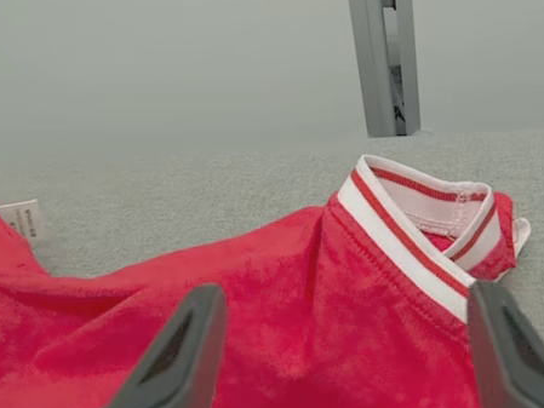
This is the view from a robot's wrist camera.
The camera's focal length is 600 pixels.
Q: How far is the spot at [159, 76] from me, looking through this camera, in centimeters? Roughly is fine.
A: Roughly 74 cm.
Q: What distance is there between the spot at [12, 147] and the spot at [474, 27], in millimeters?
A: Roughly 623 mm.
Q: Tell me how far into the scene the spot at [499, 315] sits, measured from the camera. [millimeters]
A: Roughly 91 mm.
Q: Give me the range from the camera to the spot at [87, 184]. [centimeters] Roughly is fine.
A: Roughly 45 cm.
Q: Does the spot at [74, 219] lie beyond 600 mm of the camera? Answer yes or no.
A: No.
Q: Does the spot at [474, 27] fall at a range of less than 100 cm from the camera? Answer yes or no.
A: Yes.
